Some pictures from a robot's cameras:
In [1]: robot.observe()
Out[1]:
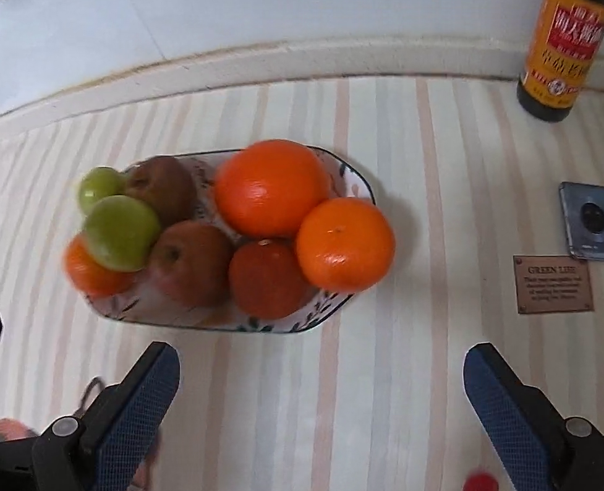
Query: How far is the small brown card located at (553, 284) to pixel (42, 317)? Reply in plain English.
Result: I'd say 486 millimeters.
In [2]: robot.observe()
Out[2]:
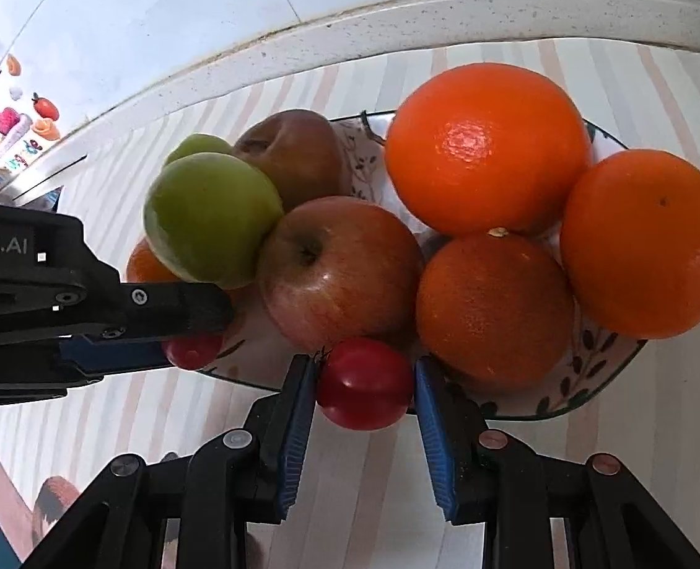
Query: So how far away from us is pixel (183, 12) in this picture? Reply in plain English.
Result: Pixel (183, 12) sits about 266 millimeters away.
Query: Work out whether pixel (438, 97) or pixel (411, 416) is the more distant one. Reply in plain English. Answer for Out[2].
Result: Pixel (411, 416) is farther.
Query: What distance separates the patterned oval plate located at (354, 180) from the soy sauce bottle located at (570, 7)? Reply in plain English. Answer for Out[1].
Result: 234 millimeters or so.
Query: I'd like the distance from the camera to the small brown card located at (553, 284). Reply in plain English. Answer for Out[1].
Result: The depth is 259 millimeters.
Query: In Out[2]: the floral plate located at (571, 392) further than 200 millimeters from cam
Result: no
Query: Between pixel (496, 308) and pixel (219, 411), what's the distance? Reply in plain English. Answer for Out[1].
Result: 226 millimeters
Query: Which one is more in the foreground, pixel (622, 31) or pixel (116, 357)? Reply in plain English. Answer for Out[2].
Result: The closer one is pixel (116, 357).
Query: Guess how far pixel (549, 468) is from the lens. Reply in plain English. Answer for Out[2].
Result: It's roughly 69 millimeters from the lens.
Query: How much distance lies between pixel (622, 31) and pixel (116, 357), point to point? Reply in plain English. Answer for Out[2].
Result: roughly 373 millimeters
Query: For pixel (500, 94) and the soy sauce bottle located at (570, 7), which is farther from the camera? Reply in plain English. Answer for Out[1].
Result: Pixel (500, 94).
